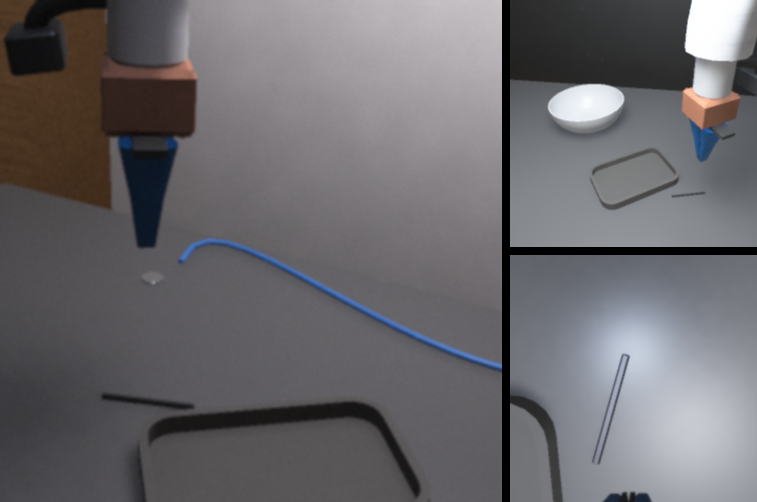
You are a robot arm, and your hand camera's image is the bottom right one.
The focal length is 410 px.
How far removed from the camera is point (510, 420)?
23.9cm

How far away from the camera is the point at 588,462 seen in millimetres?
242

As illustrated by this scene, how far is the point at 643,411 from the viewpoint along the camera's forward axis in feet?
0.765

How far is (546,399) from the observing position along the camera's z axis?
0.780 feet

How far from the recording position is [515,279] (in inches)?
8.92

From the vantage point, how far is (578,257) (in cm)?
22.1

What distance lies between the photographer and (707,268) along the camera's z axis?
21.4 centimetres

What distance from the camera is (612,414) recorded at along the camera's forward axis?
9.14 inches
